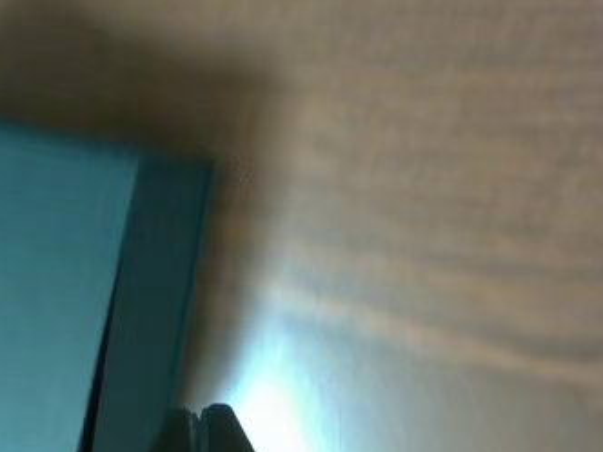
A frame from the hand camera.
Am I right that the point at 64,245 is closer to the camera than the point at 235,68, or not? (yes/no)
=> Yes
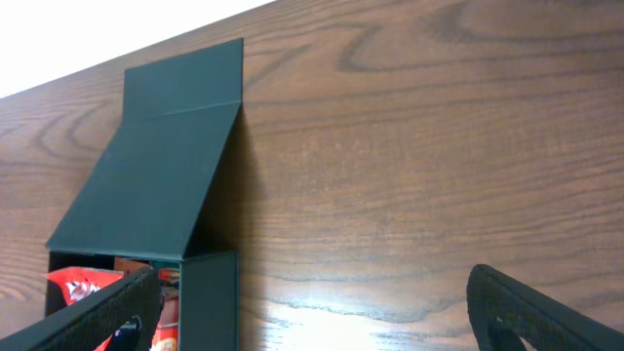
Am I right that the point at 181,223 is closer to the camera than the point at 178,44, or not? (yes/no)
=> Yes
